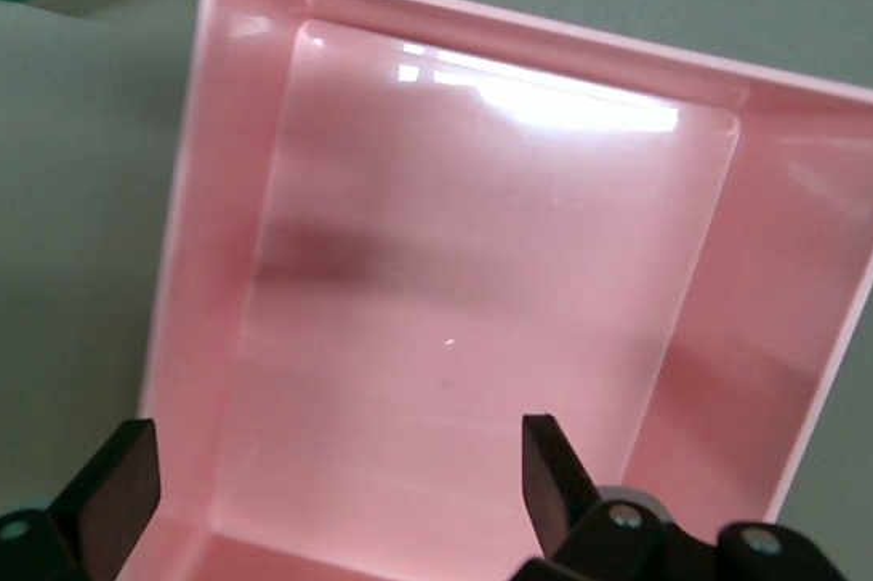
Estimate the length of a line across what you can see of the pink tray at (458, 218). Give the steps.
True size ≈ 23.9 cm
Edge pixels: (164, 264), (838, 361)
Size in pixels = √((838 − 164)² + (361 − 264)²) = 681 px
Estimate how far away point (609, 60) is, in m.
0.229
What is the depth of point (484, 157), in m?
0.305
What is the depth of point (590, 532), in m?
0.100
